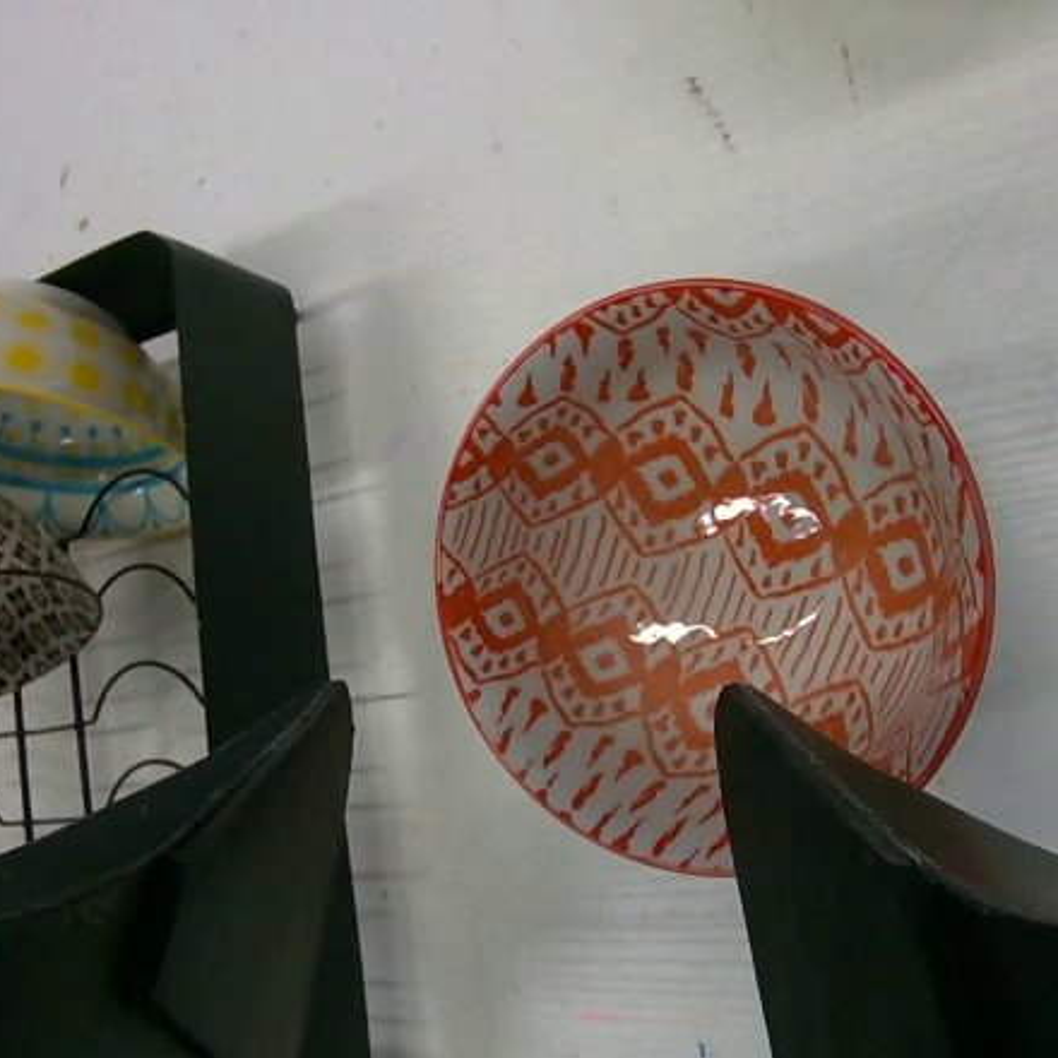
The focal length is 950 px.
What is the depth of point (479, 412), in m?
0.202
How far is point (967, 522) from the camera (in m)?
0.160
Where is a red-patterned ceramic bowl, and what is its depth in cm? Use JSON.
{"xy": [705, 491], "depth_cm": 22.4}
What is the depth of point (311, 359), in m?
0.333
